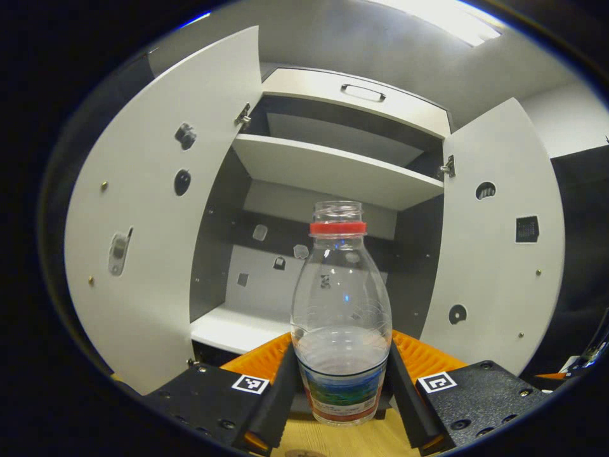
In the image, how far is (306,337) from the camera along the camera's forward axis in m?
0.091

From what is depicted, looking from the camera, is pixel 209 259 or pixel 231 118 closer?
pixel 231 118

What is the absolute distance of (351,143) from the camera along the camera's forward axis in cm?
56.5

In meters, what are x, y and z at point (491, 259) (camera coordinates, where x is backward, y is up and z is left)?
(-0.211, -0.055, -0.285)

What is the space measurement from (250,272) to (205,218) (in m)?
0.278

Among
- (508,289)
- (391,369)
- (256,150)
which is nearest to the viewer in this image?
(391,369)

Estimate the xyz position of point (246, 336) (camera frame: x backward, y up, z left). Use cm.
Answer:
(-38.3, -26.7, 14.1)

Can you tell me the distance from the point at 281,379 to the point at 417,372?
0.067 metres

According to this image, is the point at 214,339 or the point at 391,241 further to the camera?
the point at 391,241

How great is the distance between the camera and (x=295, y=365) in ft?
0.324

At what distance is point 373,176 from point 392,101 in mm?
255

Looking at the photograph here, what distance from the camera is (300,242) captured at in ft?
1.950

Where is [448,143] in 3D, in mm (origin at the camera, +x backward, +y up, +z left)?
(-370, 248, -347)

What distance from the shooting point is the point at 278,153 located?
0.422 m

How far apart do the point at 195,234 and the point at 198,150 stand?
15.8cm

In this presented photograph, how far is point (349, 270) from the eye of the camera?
0.092 meters

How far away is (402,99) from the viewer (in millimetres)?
400

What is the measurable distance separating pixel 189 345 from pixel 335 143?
2.348ft

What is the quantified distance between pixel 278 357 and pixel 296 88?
0.570 metres

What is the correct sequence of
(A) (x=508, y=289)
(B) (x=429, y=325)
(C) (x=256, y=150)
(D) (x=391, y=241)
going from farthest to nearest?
(D) (x=391, y=241) > (C) (x=256, y=150) > (B) (x=429, y=325) > (A) (x=508, y=289)

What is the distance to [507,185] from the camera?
0.194 meters

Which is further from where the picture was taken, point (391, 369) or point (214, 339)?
point (214, 339)

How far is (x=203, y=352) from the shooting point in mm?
343
